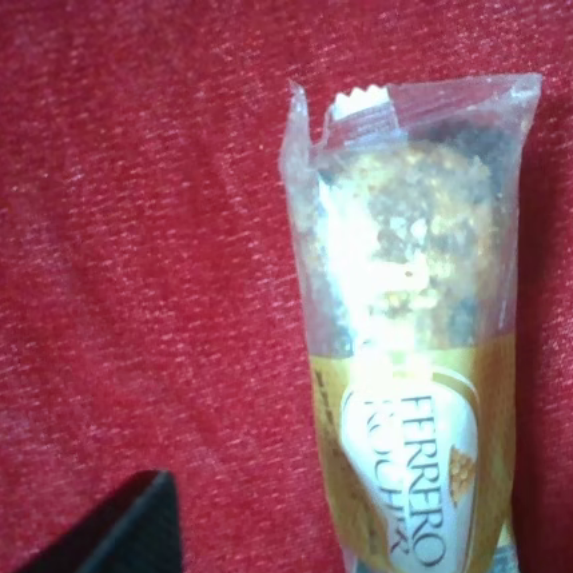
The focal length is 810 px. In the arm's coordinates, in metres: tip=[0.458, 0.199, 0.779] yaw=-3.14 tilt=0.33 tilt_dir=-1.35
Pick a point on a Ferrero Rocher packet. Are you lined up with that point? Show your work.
Ferrero Rocher packet: at (412, 375)
Going straight down, the gripper lands at: (404, 498)
Error right in the image: about 0.001 m
Error up in the image: about 0.021 m
Image right, in the arm's axes = (cos(yaw), sin(yaw)) = (cos(-3.14), sin(-3.14)) = (-1.000, -0.002)
Image up, in the arm's axes = (-sin(yaw), cos(yaw)) = (0.002, -1.000)
Move = error right * image right + error up * image up = 0.001 * (-1.000, -0.002) + 0.021 * (0.002, -1.000) = (-0.001, -0.021) m
Goal = tip + move = (0.458, 0.199) + (-0.001, -0.021) = (0.457, 0.178) m
Length of the move = sqrt((-0.001)^2 + (-0.021)^2) = 0.021 m
Lined up (within 0.02 m)? 0.021 >= 0.02, so no
